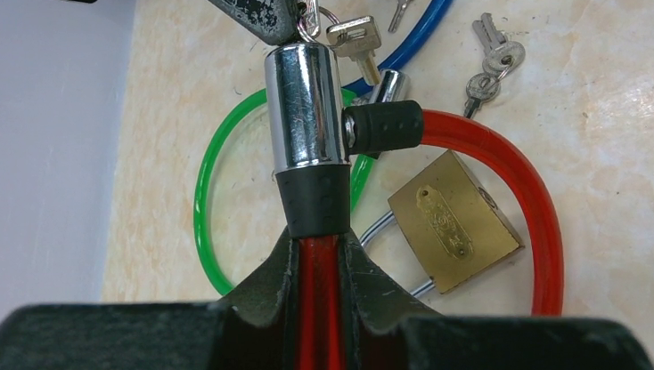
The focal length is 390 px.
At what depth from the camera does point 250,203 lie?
361mm

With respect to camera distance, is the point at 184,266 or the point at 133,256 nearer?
the point at 184,266

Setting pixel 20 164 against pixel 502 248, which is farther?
pixel 20 164

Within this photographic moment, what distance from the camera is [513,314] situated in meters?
0.199

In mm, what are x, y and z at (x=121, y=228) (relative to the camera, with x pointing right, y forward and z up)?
(-306, 565, -64)

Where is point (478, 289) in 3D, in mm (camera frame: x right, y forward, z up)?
(82, 209, -57)

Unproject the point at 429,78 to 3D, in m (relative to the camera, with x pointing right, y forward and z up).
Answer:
(0.067, 0.255, 0.070)

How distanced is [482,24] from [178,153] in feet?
1.247

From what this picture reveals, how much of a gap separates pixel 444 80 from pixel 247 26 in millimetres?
153

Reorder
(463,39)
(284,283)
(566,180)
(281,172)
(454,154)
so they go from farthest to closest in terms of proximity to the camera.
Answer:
(463,39) > (454,154) > (566,180) > (281,172) > (284,283)

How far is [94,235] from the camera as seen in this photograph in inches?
24.15

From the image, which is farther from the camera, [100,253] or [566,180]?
[100,253]

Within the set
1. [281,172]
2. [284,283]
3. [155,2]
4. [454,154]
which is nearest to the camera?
[284,283]

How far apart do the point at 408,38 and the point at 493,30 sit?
5.4 cm

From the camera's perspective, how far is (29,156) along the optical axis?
57.0cm

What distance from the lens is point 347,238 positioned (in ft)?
0.419

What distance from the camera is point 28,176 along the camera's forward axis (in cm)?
56.4

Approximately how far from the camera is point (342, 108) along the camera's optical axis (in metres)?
0.123

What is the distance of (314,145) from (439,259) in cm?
12.7

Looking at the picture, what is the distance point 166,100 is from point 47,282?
322 mm

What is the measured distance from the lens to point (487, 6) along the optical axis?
0.235 meters

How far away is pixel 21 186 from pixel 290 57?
62.1cm

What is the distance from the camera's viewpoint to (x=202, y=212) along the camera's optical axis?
0.397 meters
